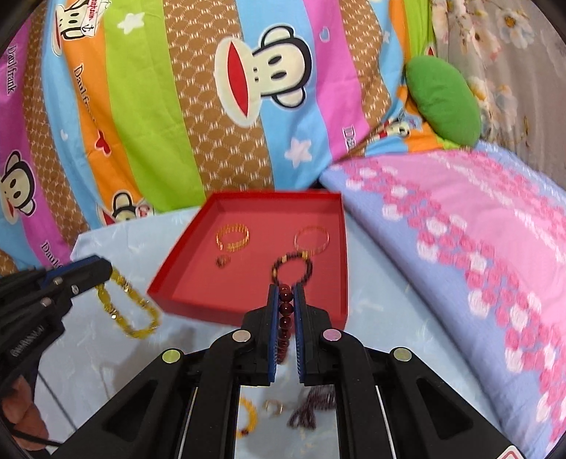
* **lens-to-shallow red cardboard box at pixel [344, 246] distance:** 28.4 cm
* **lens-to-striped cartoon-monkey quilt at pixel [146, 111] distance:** 33.7 cm
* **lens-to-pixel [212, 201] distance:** 41.9 cm
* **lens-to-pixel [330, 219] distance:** 39.7 cm
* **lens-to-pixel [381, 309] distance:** 24.8 cm
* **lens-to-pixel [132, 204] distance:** 43.0 cm
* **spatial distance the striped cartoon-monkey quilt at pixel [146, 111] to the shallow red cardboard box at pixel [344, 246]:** 42.8 cm
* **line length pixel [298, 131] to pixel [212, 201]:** 21.5 cm
